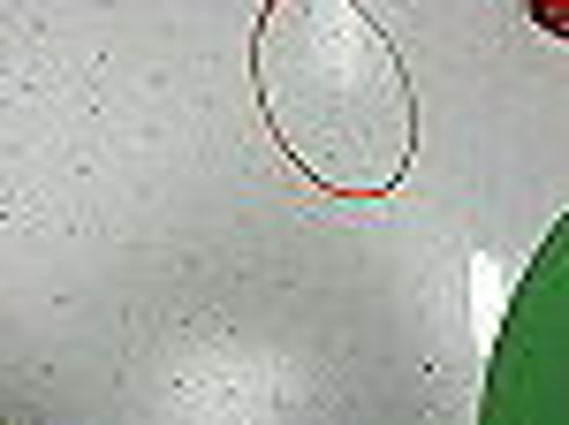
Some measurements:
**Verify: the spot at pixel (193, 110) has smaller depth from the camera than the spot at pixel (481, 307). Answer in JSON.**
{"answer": true}

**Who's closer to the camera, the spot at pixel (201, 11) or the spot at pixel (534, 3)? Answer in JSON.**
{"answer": "spot at pixel (201, 11)"}

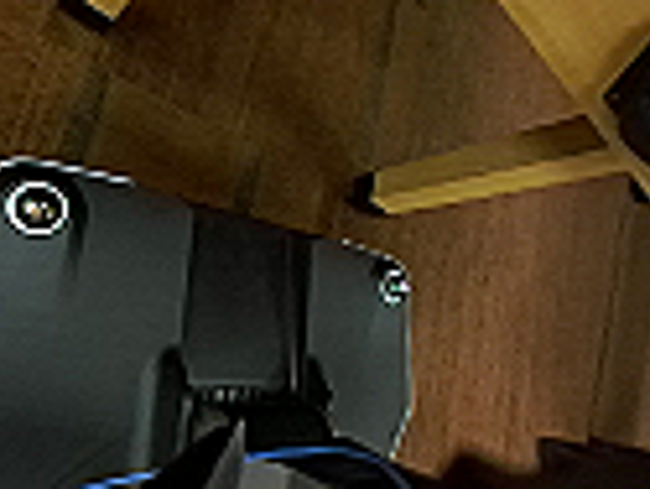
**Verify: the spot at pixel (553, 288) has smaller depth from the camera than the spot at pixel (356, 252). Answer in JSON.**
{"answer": false}

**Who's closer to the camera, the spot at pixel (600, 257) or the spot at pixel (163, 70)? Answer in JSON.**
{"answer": "spot at pixel (163, 70)"}

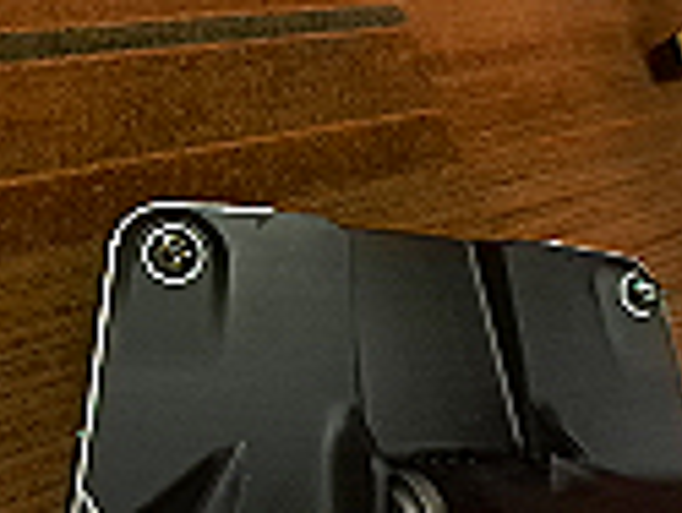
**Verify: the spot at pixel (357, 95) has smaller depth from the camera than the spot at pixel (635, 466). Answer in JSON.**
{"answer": false}

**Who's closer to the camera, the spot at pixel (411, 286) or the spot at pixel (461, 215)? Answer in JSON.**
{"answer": "spot at pixel (411, 286)"}

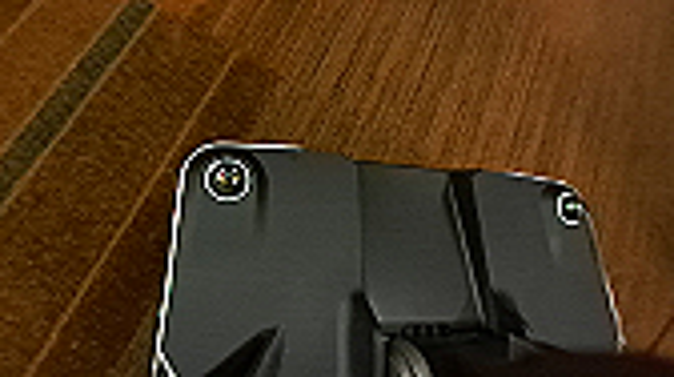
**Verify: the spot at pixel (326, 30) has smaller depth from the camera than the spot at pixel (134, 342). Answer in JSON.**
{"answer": false}

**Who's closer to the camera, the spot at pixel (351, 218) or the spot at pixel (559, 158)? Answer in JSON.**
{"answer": "spot at pixel (351, 218)"}

